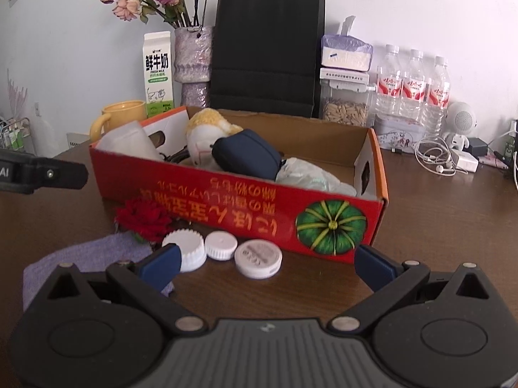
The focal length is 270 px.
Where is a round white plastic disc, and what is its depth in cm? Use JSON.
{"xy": [257, 258], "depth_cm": 21.8}
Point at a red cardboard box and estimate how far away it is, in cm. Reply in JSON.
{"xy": [320, 224], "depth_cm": 21.4}
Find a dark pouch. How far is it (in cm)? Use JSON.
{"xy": [245, 153], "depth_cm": 26.1}
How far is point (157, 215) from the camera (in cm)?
23.8
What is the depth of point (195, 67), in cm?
59.5
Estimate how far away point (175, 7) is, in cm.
51.8
